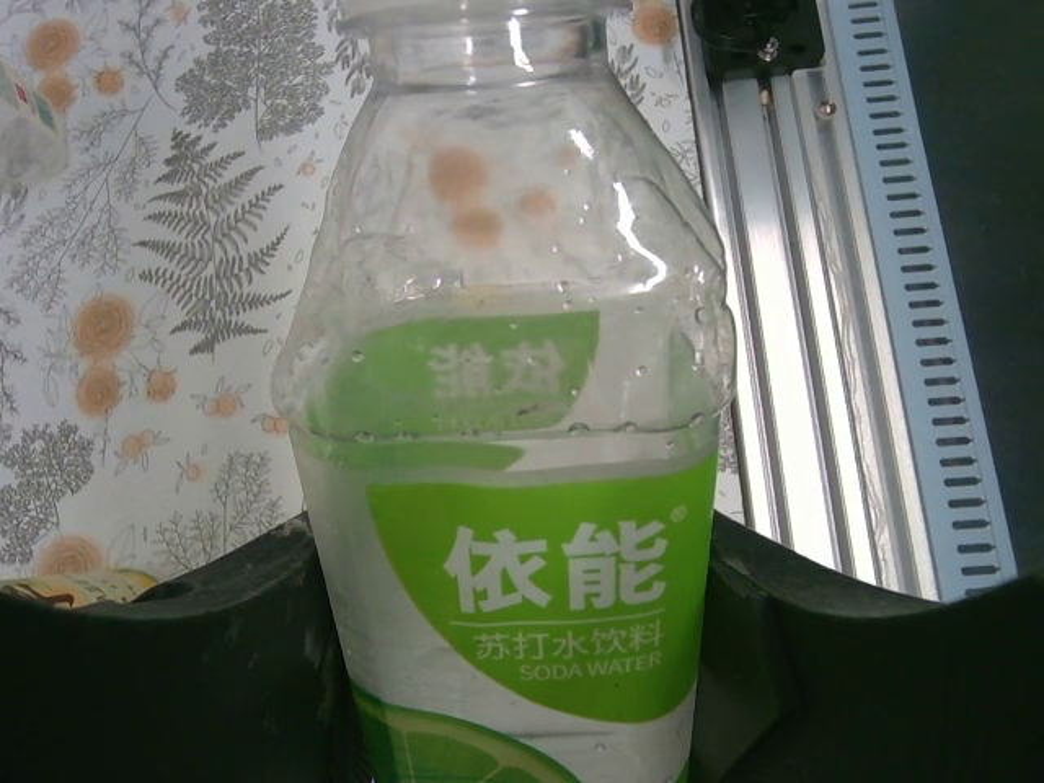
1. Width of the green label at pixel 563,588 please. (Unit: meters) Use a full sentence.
A gripper closing on the green label at pixel 563,588 needs an opening of about 0.035 m.
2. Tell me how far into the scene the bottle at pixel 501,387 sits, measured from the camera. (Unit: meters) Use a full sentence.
The bottle at pixel 501,387 sits 0.067 m from the camera.
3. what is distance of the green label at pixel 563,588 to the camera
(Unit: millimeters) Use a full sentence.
From the lens, the green label at pixel 563,588 is about 72 mm away.
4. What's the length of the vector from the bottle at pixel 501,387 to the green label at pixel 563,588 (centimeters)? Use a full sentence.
A straight line from the bottle at pixel 501,387 to the green label at pixel 563,588 would be 2.4 cm long.
